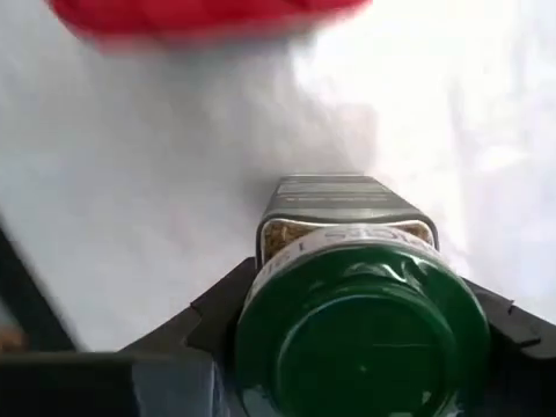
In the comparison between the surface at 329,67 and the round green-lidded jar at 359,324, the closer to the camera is the round green-lidded jar at 359,324.
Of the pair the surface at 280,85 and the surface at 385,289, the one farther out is the surface at 280,85.
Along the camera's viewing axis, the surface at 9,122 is 15.5 cm out.
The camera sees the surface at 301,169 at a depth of 16.7 cm.
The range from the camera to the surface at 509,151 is 16.9 cm.
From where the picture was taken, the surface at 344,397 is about 6.9 cm away.
